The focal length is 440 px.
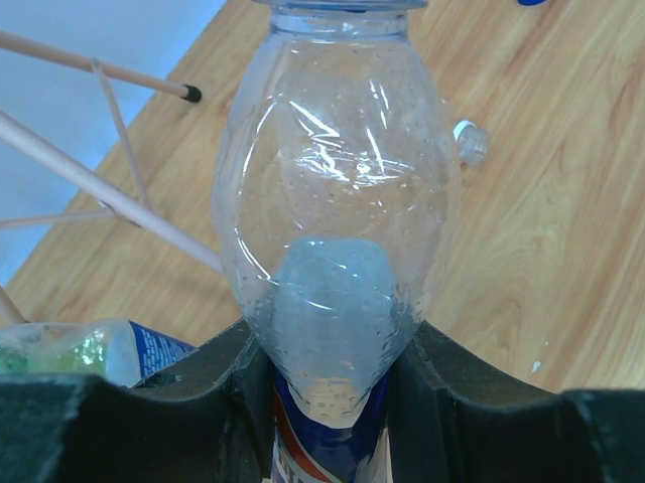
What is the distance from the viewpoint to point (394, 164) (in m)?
0.078

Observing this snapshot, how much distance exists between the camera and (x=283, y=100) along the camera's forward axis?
3.10 inches

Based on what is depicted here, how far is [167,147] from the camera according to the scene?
53.3 centimetres

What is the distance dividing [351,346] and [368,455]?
3.9 cm

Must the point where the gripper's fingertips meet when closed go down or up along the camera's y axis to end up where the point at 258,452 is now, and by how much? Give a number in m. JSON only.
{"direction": "down", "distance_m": 0.023}

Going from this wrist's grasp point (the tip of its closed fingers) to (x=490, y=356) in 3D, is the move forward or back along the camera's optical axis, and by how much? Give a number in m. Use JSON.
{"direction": "forward", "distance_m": 0.126}

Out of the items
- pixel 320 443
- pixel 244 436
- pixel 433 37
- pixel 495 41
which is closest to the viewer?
pixel 244 436

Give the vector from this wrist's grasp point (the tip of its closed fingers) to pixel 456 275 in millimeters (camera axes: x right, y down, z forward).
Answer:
(91, 5, 160)

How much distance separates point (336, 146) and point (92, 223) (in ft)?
1.747

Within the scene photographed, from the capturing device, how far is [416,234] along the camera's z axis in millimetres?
81

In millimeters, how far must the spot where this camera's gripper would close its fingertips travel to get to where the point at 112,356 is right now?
123

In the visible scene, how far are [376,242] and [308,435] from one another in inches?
1.90

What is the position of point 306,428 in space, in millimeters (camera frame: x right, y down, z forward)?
(-3, 41, 95)

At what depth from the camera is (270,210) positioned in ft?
0.264

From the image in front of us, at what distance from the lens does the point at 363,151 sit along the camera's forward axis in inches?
3.05

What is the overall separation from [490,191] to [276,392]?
0.896 ft

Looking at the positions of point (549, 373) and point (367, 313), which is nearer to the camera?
point (367, 313)

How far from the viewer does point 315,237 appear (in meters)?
0.078

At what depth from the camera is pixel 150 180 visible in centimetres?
51.9

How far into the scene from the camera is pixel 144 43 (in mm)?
595

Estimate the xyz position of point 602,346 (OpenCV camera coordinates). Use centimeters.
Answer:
(16.7, 6.3, 25.0)

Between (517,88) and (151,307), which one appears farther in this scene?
(151,307)

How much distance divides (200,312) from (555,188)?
12.19 inches

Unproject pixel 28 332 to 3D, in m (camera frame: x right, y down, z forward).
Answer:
(-0.122, 0.038, 0.184)

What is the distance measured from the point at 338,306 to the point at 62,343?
171 millimetres

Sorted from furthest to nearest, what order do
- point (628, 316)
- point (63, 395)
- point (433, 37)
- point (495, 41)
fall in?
point (433, 37) > point (495, 41) > point (628, 316) > point (63, 395)
